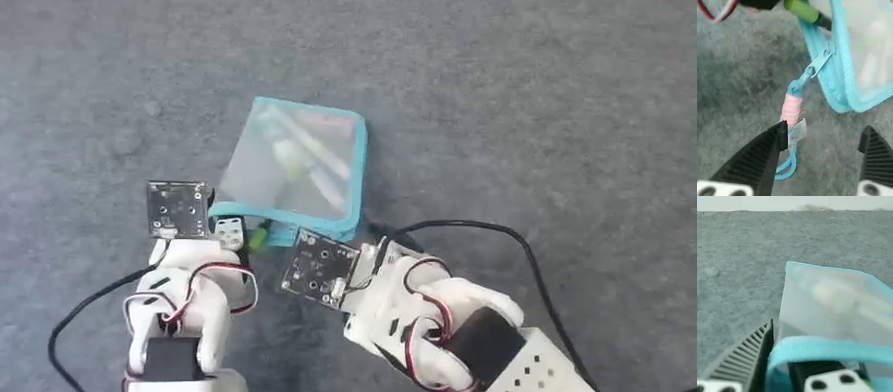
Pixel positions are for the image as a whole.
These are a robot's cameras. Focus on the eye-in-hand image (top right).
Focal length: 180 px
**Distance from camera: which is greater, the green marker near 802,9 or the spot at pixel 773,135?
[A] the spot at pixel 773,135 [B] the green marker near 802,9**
B

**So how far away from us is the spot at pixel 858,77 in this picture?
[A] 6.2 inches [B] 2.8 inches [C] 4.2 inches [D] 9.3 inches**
D

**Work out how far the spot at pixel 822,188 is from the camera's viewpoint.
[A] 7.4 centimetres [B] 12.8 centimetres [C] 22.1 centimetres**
C

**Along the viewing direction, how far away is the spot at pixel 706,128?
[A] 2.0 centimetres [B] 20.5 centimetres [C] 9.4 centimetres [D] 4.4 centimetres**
B

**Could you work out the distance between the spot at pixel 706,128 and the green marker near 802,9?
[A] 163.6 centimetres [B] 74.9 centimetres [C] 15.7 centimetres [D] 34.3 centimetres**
C

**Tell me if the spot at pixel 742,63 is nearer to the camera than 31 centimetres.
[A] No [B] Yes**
B

